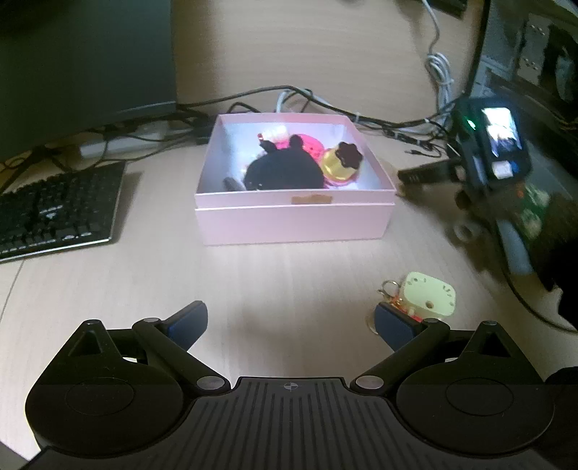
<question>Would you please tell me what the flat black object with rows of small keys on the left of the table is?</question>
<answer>A computer keyboard</answer>
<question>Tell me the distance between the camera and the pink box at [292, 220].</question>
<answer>about 26.0 cm</answer>
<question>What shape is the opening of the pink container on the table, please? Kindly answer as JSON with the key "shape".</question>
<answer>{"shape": "rectangular"}</answer>
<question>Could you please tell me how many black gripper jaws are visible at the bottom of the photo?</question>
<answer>Two</answer>
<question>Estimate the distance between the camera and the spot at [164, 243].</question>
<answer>about 27.6 cm</answer>
